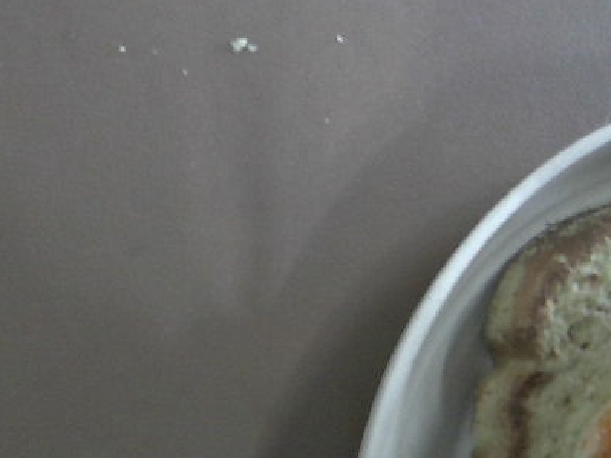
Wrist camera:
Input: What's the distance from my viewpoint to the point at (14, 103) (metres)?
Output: 0.142 metres
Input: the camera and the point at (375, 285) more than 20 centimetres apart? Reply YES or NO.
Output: NO
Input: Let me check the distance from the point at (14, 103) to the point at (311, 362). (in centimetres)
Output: 8.4 centimetres
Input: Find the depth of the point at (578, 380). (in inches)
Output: 5.5 inches
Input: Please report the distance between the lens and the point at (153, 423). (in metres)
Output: 0.154 metres
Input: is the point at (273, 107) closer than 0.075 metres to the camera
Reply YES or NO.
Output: NO
